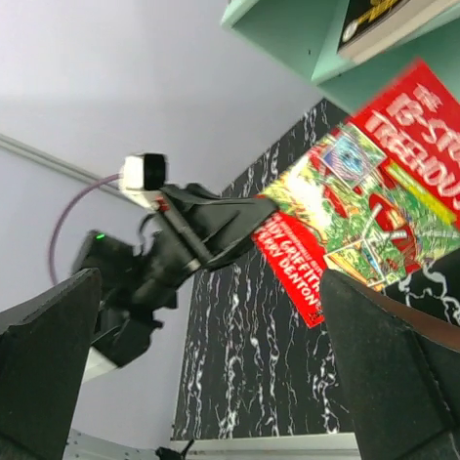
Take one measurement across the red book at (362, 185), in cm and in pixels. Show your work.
Physical size ≈ 13.6 cm
Endpoints: (324, 138), (426, 264)
Size in pixels = √((426 − 324)² + (264 − 138)²) = 162 px
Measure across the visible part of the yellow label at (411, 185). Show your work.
Physical size ≈ 6.7 cm
Endpoints: (388, 165), (453, 221)
Size in pixels = √((453 − 388)² + (221 − 165)²) = 86 px
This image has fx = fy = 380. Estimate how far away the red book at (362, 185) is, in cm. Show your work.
Distance from the camera = focal length × physical size ÷ size in pixels = 380 × 13.6 ÷ 162 = 31.9 cm
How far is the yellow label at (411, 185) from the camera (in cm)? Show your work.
Distance from the camera = focal length × physical size ÷ size in pixels = 380 × 6.7 ÷ 86 = 29.6 cm
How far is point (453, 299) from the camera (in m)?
0.460
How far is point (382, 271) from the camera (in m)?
0.322
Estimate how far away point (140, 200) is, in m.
0.414
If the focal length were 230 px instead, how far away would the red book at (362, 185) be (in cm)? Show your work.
Distance from the camera = focal length × physical size ÷ size in pixels = 230 × 13.6 ÷ 162 = 19.3 cm
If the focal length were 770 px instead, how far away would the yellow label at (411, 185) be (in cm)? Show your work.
Distance from the camera = focal length × physical size ÷ size in pixels = 770 × 6.7 ÷ 86 = 60.0 cm
